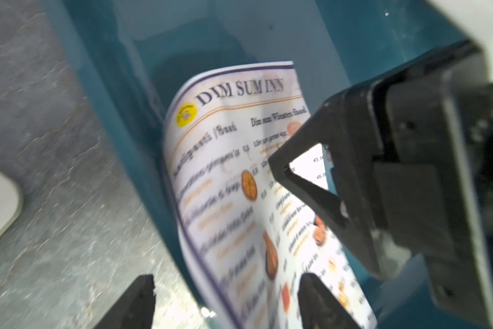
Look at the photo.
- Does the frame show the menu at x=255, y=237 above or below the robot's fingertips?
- Above
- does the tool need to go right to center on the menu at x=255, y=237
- Yep
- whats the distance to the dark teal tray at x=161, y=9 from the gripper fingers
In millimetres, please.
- 165 millimetres
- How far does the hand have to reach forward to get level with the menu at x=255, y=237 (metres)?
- 0.028 metres
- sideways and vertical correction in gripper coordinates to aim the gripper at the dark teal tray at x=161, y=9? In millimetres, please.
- 41 millimetres to the left, 93 millimetres up
